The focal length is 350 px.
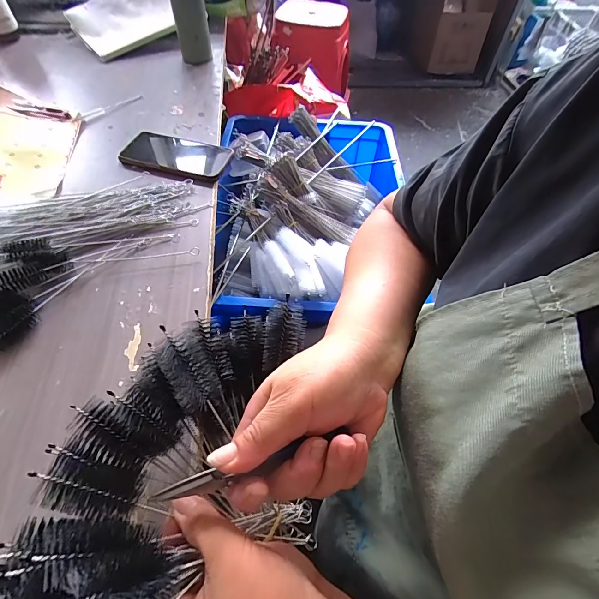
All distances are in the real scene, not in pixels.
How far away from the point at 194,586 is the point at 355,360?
6.04 inches

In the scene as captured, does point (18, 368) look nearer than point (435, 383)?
No

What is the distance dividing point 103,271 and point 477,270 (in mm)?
393

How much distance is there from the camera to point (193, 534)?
0.655ft

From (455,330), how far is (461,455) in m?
0.070

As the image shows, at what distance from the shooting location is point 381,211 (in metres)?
0.365

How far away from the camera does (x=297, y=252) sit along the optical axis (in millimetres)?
574

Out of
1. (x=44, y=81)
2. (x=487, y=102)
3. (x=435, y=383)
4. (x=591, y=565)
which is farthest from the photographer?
(x=487, y=102)

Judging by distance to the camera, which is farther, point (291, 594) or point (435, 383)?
point (435, 383)

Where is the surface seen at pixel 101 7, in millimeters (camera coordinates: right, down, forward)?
(-419, -619, 740)

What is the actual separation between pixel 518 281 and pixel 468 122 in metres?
2.176

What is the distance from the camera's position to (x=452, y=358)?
21.0cm

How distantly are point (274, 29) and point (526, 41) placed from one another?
1717 mm

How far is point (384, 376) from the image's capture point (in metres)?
0.233

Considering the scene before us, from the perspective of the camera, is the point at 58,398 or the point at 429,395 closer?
the point at 429,395

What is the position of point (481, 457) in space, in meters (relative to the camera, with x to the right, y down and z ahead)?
(0.091, 0.079, 0.174)

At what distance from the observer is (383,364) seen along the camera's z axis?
0.765 feet

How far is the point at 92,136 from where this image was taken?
0.572 m

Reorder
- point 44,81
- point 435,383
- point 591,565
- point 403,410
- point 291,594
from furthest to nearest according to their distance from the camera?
point 44,81 → point 403,410 → point 435,383 → point 291,594 → point 591,565

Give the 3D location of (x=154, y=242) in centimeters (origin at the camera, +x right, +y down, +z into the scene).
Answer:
(-18.2, -7.2, 44.0)

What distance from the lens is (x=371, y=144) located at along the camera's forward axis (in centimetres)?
94.8

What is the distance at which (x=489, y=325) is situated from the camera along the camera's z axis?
195mm

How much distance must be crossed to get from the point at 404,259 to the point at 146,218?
332 mm
